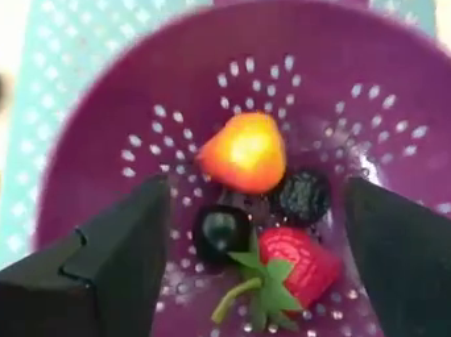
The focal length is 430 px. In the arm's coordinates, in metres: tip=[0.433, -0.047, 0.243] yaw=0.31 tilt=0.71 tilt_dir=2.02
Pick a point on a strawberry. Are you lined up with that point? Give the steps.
Strawberry: at (294, 259)
Spot straight below the gripper: (264, 222)
Gap right in the image ≈ 0.011 m
Gap up in the image ≈ -0.015 m
Image right, in the arm's axes = (cos(yaw), sin(yaw)) = (cos(0.31), sin(0.31)) = (0.952, 0.305)
Image up, in the arm's axes = (-sin(yaw), cos(yaw)) = (-0.305, 0.952)
Move = gap right × image right + gap up × image up = 0.011 × (0.952, 0.305) + (-0.015) × (-0.305, 0.952) = (0.015, -0.011) m
Target = tip + move = (0.433, -0.047) + (0.015, -0.011) = (0.448, -0.058) m
Distance to move = √(0.015² + (-0.011)²) = 0.019 m
Lined up (within 0.02 m)? 0.019 < 0.02, so yes
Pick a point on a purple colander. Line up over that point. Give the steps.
Purple colander: at (322, 153)
Spot straight below the gripper: (264, 222)
Gap right in the image ≈ 0.024 m
Gap up in the image ≈ 0.027 m
Image right, in the arm's axes = (cos(yaw), sin(yaw)) = (cos(0.31), sin(0.31)) = (0.952, 0.305)
Image up, in the arm's axes = (-sin(yaw), cos(yaw)) = (-0.305, 0.952)
Move = gap right × image right + gap up × image up = 0.024 × (0.952, 0.305) + 0.027 × (-0.305, 0.952) = (0.015, 0.033) m
Target = tip + move = (0.433, -0.047) + (0.015, 0.033) = (0.448, -0.014) m
Distance to move = √(0.015² + 0.033²) = 0.036 m
Lined up already (within 0.02 m)? 0.036 ≥ 0.02, so no
